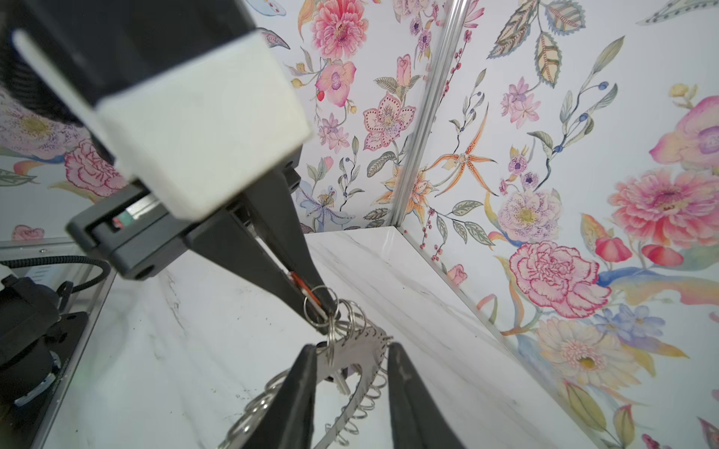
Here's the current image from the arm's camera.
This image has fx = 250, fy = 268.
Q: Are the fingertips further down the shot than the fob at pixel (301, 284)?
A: yes
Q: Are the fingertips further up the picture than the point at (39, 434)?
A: yes
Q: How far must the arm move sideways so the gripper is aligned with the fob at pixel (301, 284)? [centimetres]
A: 2 centimetres left
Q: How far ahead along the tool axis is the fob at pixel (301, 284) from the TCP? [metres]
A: 0.03 metres
